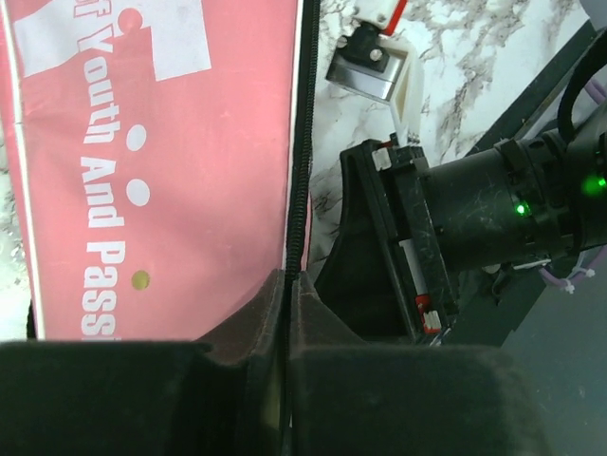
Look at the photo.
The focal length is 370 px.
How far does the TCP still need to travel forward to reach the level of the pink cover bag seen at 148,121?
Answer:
About 7.2 cm along the axis.
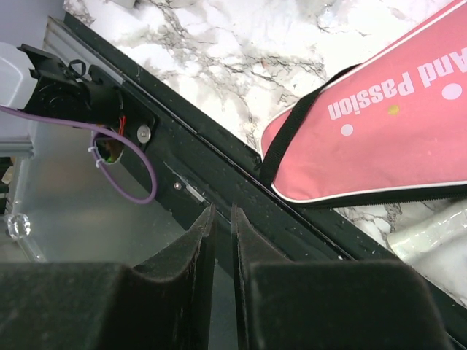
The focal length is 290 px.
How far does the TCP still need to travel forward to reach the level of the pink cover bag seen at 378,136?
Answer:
About 9.7 cm along the axis.
